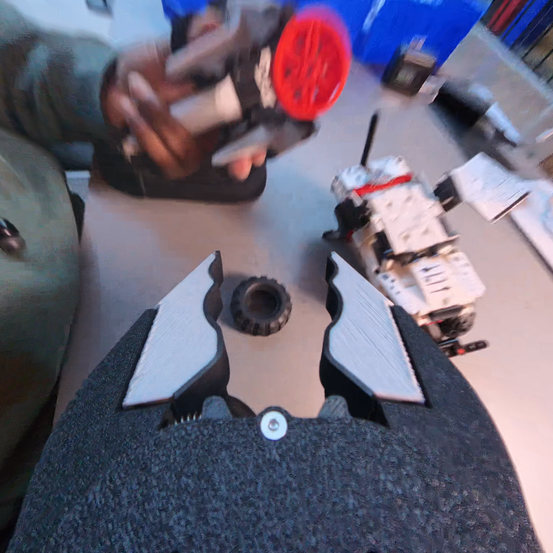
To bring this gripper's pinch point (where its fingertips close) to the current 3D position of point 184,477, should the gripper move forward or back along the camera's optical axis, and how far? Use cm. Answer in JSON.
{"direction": "back", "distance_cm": 10.9}

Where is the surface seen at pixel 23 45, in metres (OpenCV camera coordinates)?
(-0.211, -0.194, 0.194)

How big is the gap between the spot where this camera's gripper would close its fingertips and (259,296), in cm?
8.8

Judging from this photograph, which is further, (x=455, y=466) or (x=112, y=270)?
(x=112, y=270)

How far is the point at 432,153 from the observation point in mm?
407

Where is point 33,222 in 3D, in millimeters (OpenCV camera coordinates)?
(-194, -43, 186)

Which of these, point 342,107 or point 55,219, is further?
point 342,107

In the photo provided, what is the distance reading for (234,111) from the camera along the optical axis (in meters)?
0.175

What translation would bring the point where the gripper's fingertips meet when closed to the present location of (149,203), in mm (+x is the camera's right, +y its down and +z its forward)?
(-139, -65, 102)

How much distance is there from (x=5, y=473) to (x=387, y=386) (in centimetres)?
22.9

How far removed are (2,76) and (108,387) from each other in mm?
305

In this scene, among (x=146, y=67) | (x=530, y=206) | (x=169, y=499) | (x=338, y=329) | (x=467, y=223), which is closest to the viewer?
(x=169, y=499)

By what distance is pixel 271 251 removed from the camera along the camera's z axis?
25.9 cm

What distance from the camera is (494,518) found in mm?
42

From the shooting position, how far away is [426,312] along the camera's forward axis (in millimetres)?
171

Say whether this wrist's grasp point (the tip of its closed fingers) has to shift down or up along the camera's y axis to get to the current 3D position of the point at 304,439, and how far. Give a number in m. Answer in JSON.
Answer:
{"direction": "down", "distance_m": 0.049}

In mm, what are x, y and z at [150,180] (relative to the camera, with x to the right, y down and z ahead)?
(-133, -101, 245)

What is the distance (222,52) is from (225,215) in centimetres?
15.6

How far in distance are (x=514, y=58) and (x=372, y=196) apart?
501.9 centimetres

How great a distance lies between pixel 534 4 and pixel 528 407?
5.378m

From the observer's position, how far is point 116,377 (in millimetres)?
66

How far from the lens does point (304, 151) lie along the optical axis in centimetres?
34.4

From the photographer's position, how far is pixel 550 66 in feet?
9.560

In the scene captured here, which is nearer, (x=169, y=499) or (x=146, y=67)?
(x=169, y=499)

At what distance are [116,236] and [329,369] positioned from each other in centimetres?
24.7

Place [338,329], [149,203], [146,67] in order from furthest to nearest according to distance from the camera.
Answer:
[149,203]
[146,67]
[338,329]

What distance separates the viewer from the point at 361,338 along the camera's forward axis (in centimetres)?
7.8
